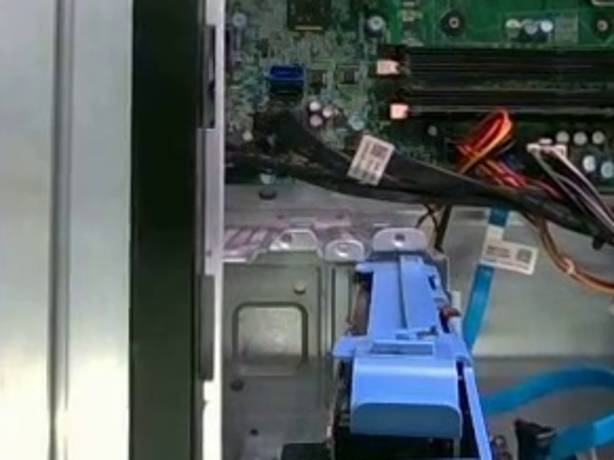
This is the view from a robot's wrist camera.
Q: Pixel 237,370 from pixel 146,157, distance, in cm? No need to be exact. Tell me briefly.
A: Taking depth into account, pixel 237,370 and pixel 146,157 are 20 centimetres apart.
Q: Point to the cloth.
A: No cloth in view, so I can't say.
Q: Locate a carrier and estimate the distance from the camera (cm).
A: 408,446, 13 centimetres
